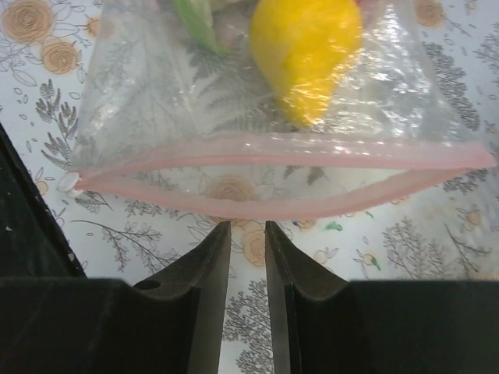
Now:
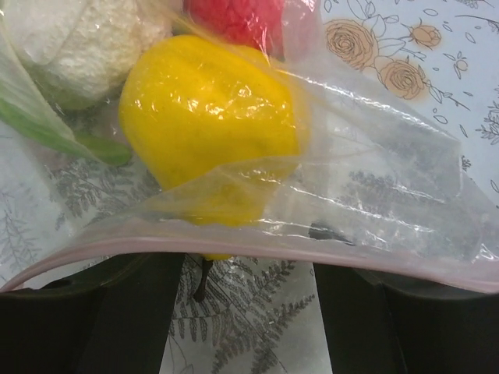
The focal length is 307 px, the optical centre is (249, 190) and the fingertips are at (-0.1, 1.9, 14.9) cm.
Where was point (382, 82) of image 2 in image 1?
[411, 13]
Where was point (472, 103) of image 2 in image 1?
[474, 32]
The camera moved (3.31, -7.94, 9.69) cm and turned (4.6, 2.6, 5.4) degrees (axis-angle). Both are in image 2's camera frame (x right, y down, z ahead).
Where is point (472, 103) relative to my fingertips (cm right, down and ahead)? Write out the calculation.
Match in image 1: (474, 32)
Lens distortion: small
Without the rotation = (474, 32) rotated by (-4.6, -2.6, -5.4) degrees = (432, 48)
Parallax in y = 48 − 103 = -55 px
Pixels from centre = 48 − 190 = -142 px
Depth = (focal length × move down − pixels from centre × move ahead) / parallax = (307 × (-7.94) − (-142) × 9.69) / (-55) = (-2437.58 − (-1375.98)) / (-55) = -1061.6 / (-55) = 19.3 cm
Right of the camera ≈ 14.2 cm
Down from the camera ≈ -5.6 cm
Offset = (right, down, depth) − fingertips = (14.2, -5.6, 19.3) − (-0.1, 1.9, 14.9) = (14.3, -7.5, 4.4) cm
If I closed now, would that point be between the fingertips? no
